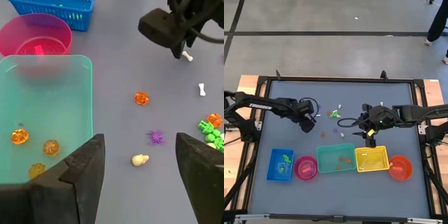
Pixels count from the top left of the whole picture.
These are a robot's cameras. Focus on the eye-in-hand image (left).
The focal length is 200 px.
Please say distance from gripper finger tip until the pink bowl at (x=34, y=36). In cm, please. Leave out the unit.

36.0

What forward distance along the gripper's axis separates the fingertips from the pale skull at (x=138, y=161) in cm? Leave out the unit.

14.6

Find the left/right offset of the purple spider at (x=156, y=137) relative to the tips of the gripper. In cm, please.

4.5 to the right

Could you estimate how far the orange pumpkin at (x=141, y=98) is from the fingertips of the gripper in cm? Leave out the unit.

23.6

